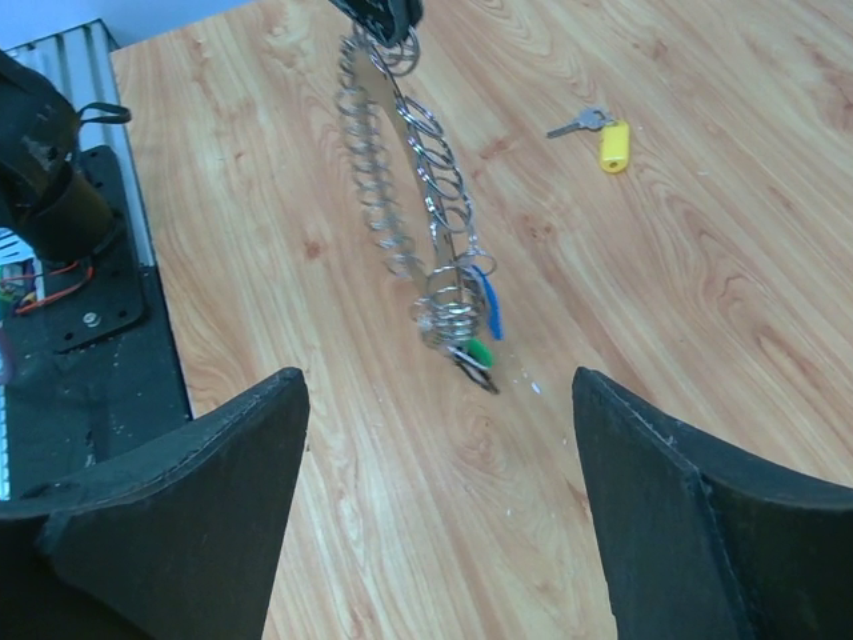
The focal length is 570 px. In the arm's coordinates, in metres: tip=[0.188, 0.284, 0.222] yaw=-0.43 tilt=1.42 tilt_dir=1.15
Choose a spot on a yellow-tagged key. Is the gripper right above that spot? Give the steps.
Yellow-tagged key: pixel (613, 146)
Going straight down, the gripper lands at: (463, 536)
Gap right in the image: about 0.123 m
Gap up in the image: about 0.283 m
Image right, in the arm's axes = (cos(yaw), sin(yaw)) = (cos(-0.43), sin(-0.43)) = (0.909, -0.417)
Image up, in the arm's axes = (-sin(yaw), cos(yaw)) = (0.417, 0.909)
Move = gap right * image right + gap up * image up = 0.123 * (0.909, -0.417) + 0.283 * (0.417, 0.909) = (0.230, 0.206) m
New position = tip + move = (0.188, 0.284) + (0.230, 0.206) = (0.418, 0.490) m
Length of the move = sqrt(0.230^2 + 0.206^2) = 0.309 m
Lined up (within 0.02 m)? 0.309 >= 0.02, so no
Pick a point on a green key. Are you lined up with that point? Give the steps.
Green key: pixel (475, 355)
Going straight down, the gripper lands at: (463, 536)
Gap right in the image: about 0.010 m
Gap up in the image: about 0.105 m
Image right, in the arm's axes = (cos(yaw), sin(yaw)) = (cos(-0.43), sin(-0.43)) = (0.909, -0.417)
Image up, in the arm's axes = (-sin(yaw), cos(yaw)) = (0.417, 0.909)
Move = gap right * image right + gap up * image up = 0.010 * (0.909, -0.417) + 0.105 * (0.417, 0.909) = (0.053, 0.091) m
New position = tip + move = (0.188, 0.284) + (0.053, 0.091) = (0.241, 0.375) m
Length of the move = sqrt(0.053^2 + 0.091^2) = 0.105 m
Lined up (within 0.02 m)? 0.105 >= 0.02, so no
